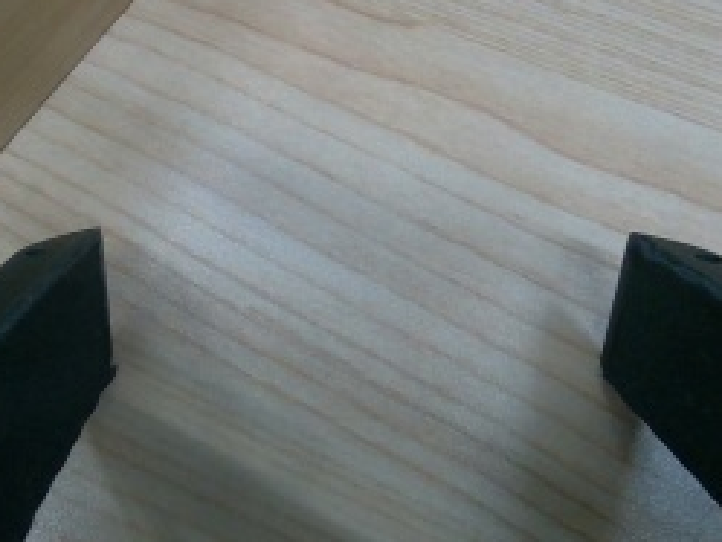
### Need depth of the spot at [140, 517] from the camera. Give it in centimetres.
9.1 centimetres

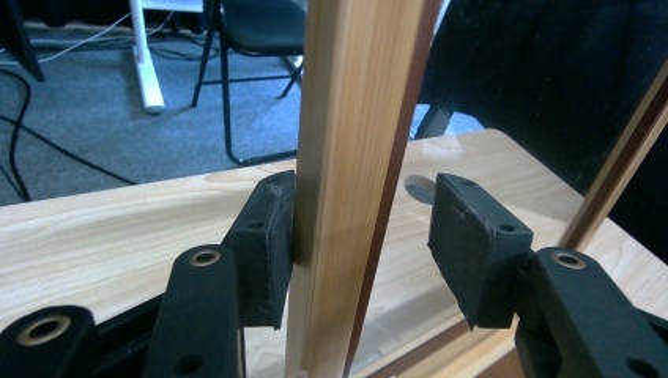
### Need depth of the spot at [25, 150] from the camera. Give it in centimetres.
105.7 centimetres

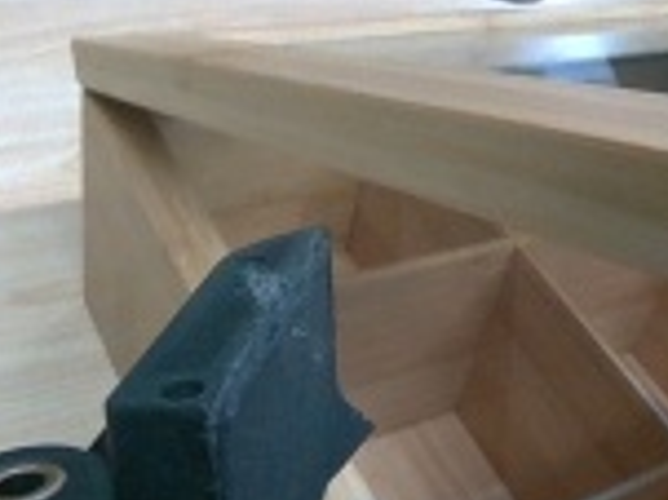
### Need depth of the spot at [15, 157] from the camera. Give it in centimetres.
34.0 centimetres

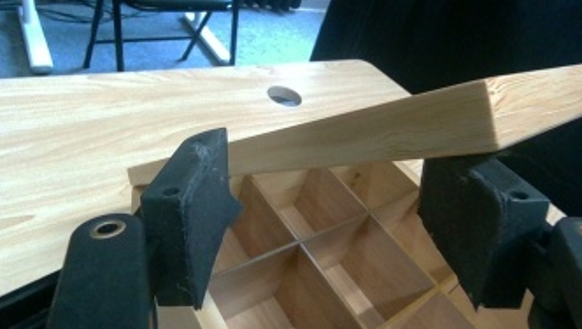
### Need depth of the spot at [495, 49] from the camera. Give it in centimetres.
125.5 centimetres

